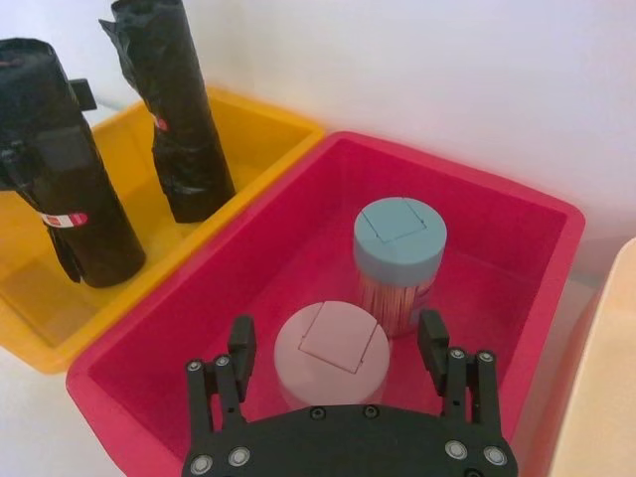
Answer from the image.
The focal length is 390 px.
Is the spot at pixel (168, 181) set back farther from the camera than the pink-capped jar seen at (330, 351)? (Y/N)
Y
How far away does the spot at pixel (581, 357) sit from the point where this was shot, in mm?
about 161 mm
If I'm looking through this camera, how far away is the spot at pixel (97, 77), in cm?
about 47.5 cm
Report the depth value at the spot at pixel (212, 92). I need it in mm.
about 367 mm
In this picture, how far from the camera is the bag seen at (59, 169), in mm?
about 217 mm
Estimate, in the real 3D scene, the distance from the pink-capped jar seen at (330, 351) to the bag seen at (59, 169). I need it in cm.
about 18.1 cm
